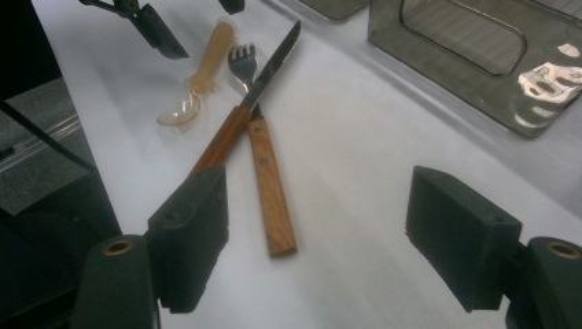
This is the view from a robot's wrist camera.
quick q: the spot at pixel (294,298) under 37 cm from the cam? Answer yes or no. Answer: Yes
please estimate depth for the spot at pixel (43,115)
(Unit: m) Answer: The spot at pixel (43,115) sits about 1.141 m away.
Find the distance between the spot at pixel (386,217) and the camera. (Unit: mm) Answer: Around 177 mm.
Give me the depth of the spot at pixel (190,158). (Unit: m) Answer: About 0.217 m from the camera.
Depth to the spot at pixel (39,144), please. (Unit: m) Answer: The depth is 1.060 m.
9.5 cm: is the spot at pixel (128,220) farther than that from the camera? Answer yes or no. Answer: Yes
